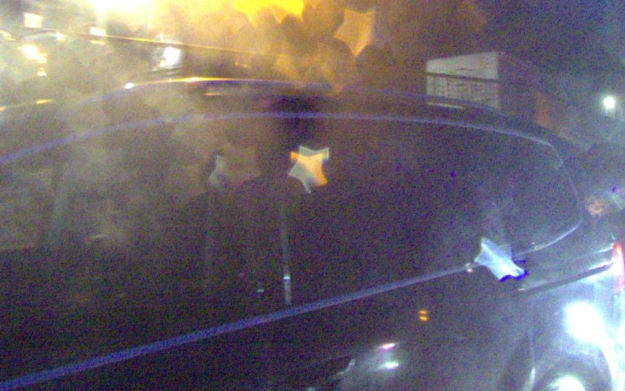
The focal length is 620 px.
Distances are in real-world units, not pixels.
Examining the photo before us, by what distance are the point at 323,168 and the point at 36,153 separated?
783 millimetres

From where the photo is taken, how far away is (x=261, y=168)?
171cm

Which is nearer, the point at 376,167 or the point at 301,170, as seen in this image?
the point at 301,170

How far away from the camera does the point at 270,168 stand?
68.0 inches

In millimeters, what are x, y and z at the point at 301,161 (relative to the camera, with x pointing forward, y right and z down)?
(1768, -34, -96)

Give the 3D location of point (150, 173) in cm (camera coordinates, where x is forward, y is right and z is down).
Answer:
(152, -40, -5)

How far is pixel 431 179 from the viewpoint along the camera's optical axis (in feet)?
8.00

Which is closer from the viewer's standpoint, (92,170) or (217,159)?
(92,170)

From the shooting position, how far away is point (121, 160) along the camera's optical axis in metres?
1.53

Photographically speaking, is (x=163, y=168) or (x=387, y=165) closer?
(x=163, y=168)

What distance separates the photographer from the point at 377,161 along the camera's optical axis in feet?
6.39

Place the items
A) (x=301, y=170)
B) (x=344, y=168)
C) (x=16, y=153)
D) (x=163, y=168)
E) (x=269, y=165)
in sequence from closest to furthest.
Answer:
(x=16, y=153) < (x=163, y=168) < (x=269, y=165) < (x=301, y=170) < (x=344, y=168)

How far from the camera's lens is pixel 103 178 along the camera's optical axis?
161 centimetres

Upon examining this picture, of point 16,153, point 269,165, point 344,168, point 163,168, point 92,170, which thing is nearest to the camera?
point 16,153

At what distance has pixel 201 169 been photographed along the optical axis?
173cm

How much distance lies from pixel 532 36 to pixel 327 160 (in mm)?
75772

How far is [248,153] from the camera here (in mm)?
1736

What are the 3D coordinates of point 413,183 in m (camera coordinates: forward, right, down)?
(2.31, 0.38, -0.05)

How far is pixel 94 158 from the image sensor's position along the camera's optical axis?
56.6 inches

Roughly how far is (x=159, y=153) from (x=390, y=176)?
0.87m

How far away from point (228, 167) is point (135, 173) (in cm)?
31

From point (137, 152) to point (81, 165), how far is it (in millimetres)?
128

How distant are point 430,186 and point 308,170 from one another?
2.52ft
